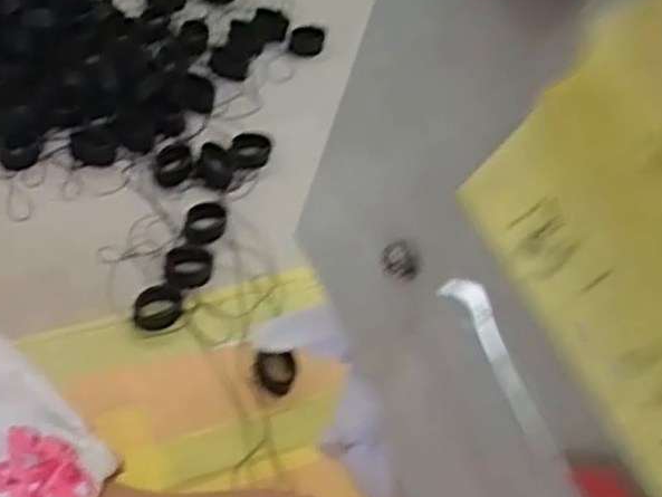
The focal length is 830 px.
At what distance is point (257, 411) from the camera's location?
30.2cm

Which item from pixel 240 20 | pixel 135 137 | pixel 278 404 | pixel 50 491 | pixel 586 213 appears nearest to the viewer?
pixel 586 213

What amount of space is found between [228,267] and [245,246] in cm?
1.5

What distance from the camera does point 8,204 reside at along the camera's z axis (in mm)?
328

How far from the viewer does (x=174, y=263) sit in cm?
32.9

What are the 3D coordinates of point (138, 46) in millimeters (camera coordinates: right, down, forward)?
(-95, -99, 398)

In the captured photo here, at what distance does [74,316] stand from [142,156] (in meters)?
0.09

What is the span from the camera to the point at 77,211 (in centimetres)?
33.6

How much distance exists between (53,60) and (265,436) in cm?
20.0

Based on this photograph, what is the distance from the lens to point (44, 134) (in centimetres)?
34.8

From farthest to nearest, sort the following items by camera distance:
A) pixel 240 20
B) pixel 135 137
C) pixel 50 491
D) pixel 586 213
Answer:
1. pixel 240 20
2. pixel 135 137
3. pixel 50 491
4. pixel 586 213

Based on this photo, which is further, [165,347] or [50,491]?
[165,347]

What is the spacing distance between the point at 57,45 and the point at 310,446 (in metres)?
0.22

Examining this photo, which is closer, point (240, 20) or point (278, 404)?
point (278, 404)

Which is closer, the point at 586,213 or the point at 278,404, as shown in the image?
the point at 586,213

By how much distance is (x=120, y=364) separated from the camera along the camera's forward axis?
30.3cm

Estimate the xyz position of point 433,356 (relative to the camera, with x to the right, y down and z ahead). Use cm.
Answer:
(1.8, 2.0, 15.8)

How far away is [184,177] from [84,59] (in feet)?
0.25

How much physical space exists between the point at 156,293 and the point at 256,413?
6.2cm

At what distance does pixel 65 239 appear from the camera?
0.33m

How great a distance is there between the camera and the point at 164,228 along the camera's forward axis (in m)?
0.34

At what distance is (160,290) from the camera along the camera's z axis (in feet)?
1.04

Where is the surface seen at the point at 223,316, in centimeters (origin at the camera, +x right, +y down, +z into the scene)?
(-4.3, 2.7, 32.1)
